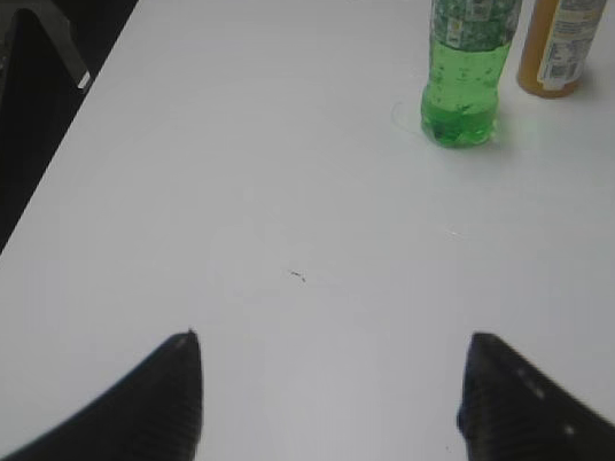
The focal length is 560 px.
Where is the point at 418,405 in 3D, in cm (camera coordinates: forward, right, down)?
(33.8, 6.6, 10.5)

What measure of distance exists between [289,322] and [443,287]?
108 millimetres

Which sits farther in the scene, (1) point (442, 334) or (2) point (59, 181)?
(2) point (59, 181)

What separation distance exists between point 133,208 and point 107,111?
0.133 metres

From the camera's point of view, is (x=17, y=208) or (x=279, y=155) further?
(x=17, y=208)

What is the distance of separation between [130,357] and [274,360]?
0.096 metres

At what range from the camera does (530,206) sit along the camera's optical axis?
42.3 centimetres

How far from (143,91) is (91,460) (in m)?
0.524

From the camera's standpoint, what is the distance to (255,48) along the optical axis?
58.3 cm

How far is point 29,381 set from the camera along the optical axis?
37.2cm

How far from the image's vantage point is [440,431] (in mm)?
328

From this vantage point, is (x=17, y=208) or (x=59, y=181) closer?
(x=59, y=181)

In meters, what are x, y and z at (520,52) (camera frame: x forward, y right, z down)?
(0.538, 0.204, -0.171)

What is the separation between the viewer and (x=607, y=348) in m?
0.350

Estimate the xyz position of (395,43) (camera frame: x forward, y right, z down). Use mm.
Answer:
(568, 89, -190)

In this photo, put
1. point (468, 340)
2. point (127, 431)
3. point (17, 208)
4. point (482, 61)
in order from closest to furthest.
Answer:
point (127, 431), point (468, 340), point (482, 61), point (17, 208)

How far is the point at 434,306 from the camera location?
37.8cm

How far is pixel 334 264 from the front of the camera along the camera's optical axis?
0.407 m

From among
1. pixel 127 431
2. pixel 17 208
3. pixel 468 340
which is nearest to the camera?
pixel 127 431

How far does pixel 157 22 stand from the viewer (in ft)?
2.059

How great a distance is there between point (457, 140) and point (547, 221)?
3.82 inches

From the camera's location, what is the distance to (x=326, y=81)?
21.23 inches

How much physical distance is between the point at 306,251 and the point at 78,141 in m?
0.248
